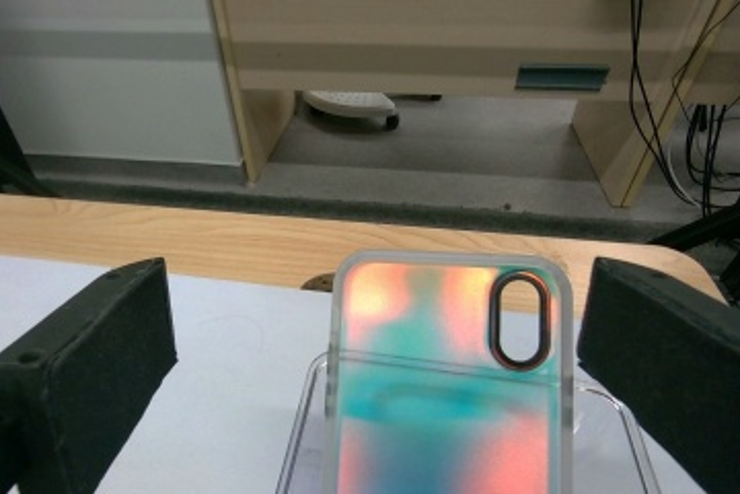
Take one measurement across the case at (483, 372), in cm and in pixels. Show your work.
Real size ≈ 7.6 cm
Endpoints: (327, 372), (570, 372)
Apparent size = 570 - 327 = 243 px
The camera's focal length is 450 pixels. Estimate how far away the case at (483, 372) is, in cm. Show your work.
Distance = focal length * real size / apparent size = 450 * 7.6 / 243 = 14.1 cm
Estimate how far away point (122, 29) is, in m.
1.249
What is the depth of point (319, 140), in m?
1.751
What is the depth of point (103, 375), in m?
0.068
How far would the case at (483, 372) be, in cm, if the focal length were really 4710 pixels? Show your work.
Distance = focal length * real size / apparent size = 4710 * 7.6 / 243 = 147.3 cm
